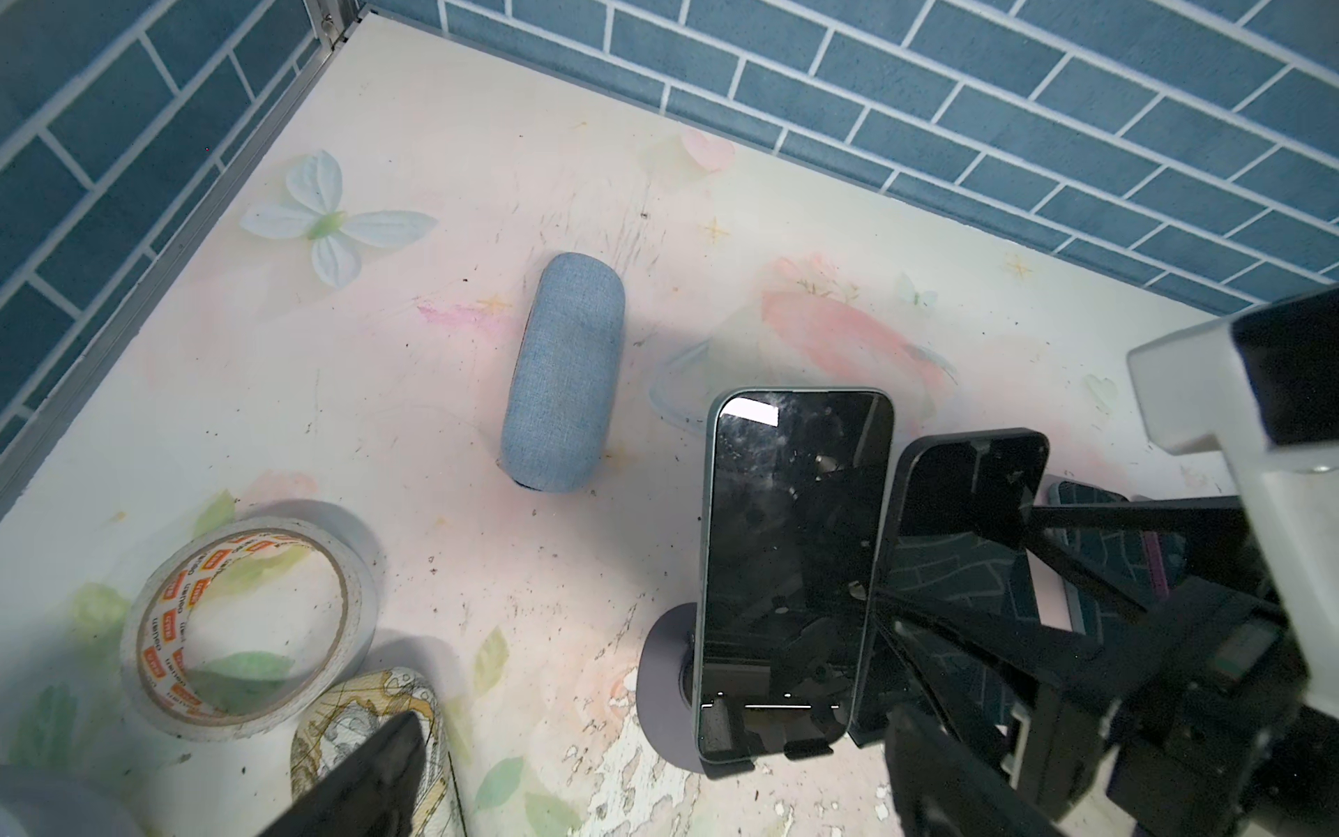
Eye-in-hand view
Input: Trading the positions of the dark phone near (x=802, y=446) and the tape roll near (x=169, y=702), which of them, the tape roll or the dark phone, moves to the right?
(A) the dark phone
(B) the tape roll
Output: (B)
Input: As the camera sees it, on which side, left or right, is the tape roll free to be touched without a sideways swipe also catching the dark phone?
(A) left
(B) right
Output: (A)
